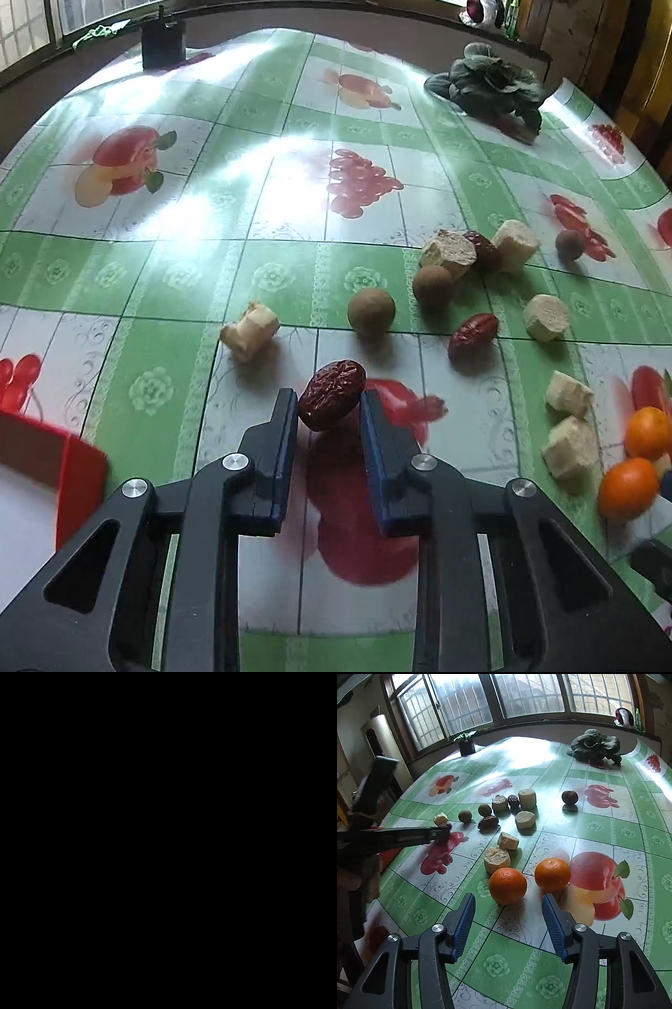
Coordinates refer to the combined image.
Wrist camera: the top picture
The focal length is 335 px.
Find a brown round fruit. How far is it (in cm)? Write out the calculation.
Position in the image: (370, 312)
Edges: (347, 312), (395, 312)
Size in the image = 395 - 347 = 48 px
True size ≈ 2.2 cm
Depth = focal length · true size / size in the image = 335 · 2.2 / 48 = 15.4 cm
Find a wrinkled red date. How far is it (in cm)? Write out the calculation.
Position in the image: (332, 394)
Edges: (313, 376), (351, 412)
Size in the image = √((351 - 313)² + (412 - 376)²) = 52 px
True size ≈ 1.9 cm
Depth = focal length · true size / size in the image = 335 · 1.9 / 52 = 12.2 cm
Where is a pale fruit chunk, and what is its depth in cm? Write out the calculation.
Position in the image: (250, 329)
Edges: (230, 352), (271, 310)
Size in the image = √((271 - 230)² + (352 - 310)²) = 59 px
True size ≈ 2.4 cm
Depth = focal length · true size / size in the image = 335 · 2.4 / 59 = 13.6 cm
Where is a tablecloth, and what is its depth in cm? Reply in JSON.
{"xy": [201, 223], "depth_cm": 19.7}
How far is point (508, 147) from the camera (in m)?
0.306
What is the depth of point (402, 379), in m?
0.147
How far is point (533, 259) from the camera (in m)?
0.200
